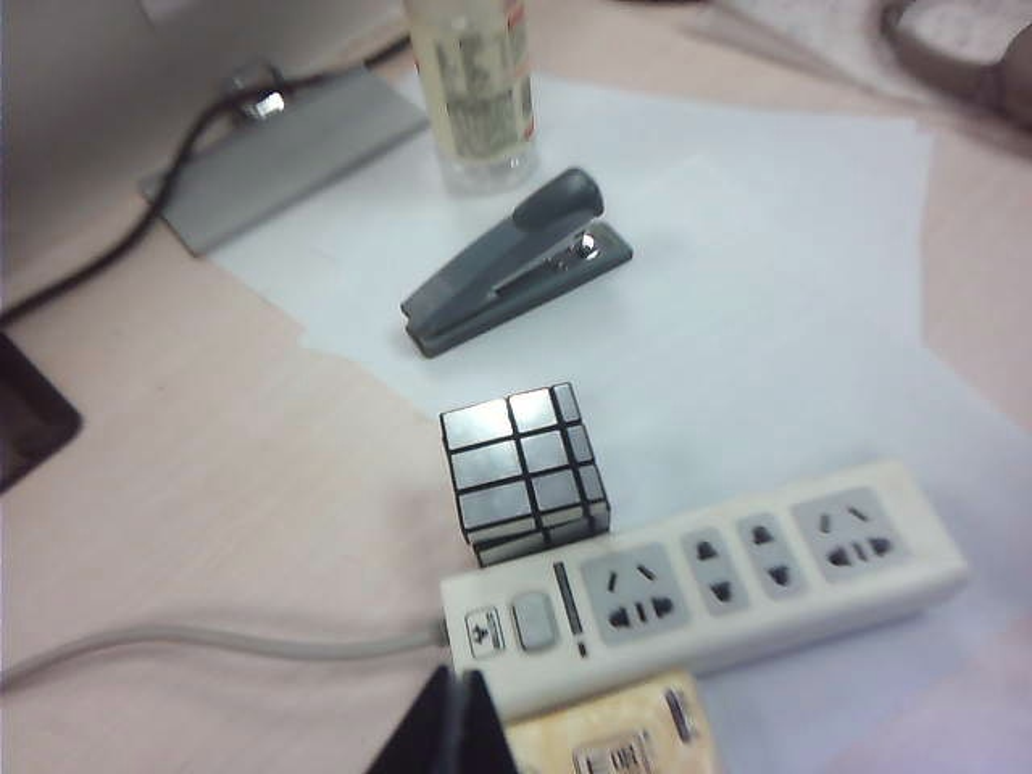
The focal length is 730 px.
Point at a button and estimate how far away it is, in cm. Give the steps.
Location: (532, 608)
Opposite edges: (528, 592), (541, 650)
Apparent size = √((541 - 528)² + (650 - 592)²) = 59 px
True size ≈ 2.2 cm
Distance from the camera = focal length · true size / apparent size = 730 · 2.2 / 59 = 27.2 cm
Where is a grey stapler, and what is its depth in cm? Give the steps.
Location: (550, 245)
Opposite edges: (406, 315), (600, 213)
Apparent size = √((600 - 406)² + (315 - 213)²) = 219 px
True size ≈ 11.6 cm
Distance from the camera = focal length · true size / apparent size = 730 · 11.6 / 219 = 38.7 cm
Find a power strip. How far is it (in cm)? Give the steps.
Location: (707, 589)
Opposite edges: (453, 659), (941, 525)
Apparent size = √((941 - 453)² + (659 - 525)²) = 506 px
True size ≈ 19.3 cm
Distance from the camera = focal length · true size / apparent size = 730 · 19.3 / 506 = 27.8 cm
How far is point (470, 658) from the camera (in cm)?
27.2
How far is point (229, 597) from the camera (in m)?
0.331
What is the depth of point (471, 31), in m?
0.376
